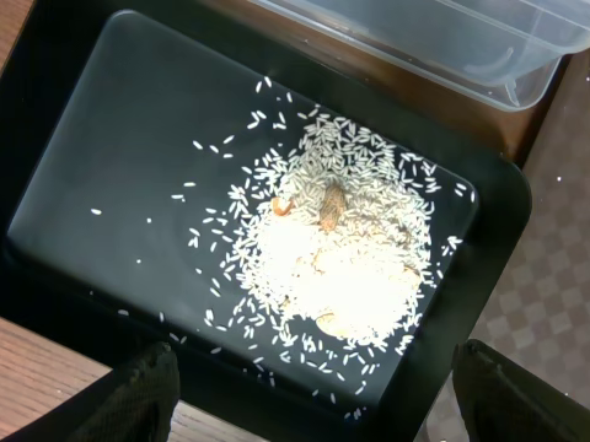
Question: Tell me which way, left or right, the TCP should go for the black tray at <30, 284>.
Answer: left

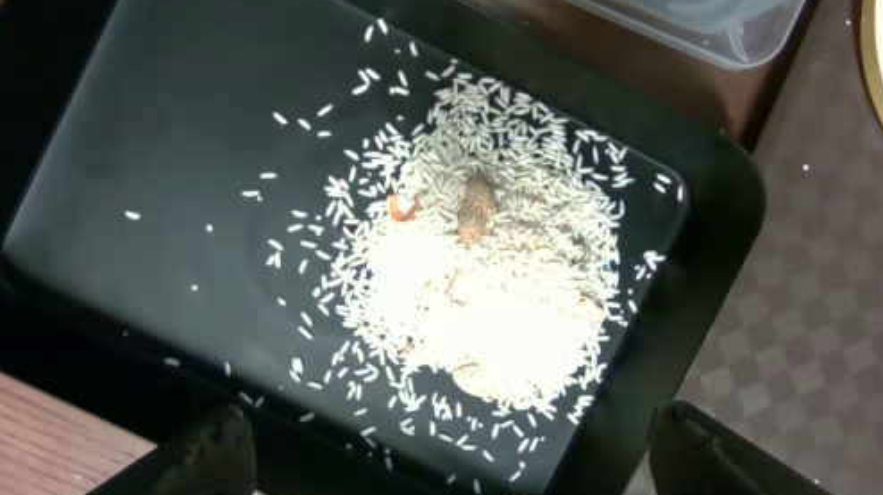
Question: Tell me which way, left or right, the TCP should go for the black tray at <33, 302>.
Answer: left

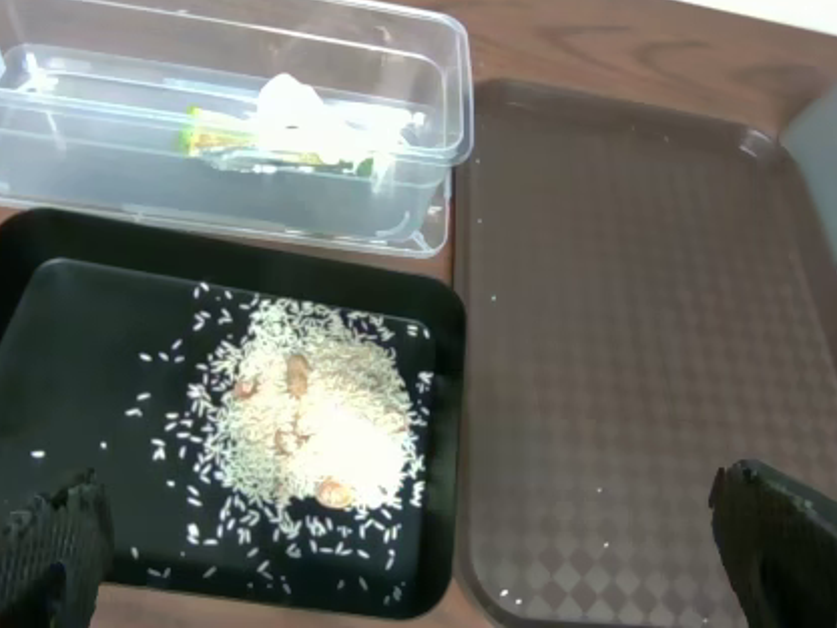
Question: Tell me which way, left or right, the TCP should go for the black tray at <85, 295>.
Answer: left

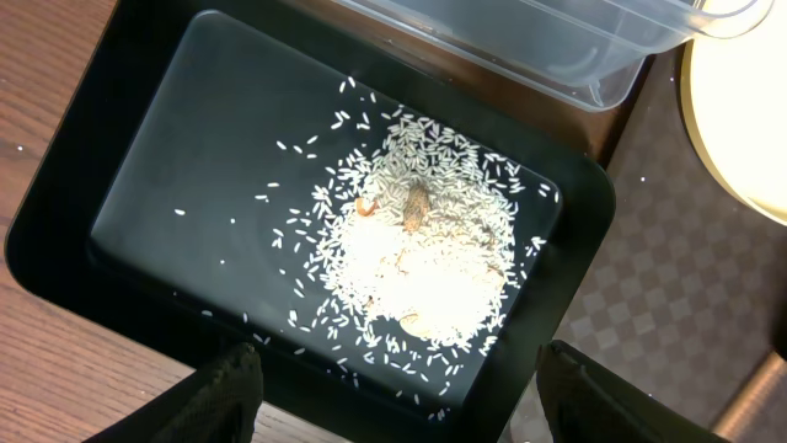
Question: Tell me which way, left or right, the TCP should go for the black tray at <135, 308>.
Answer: left

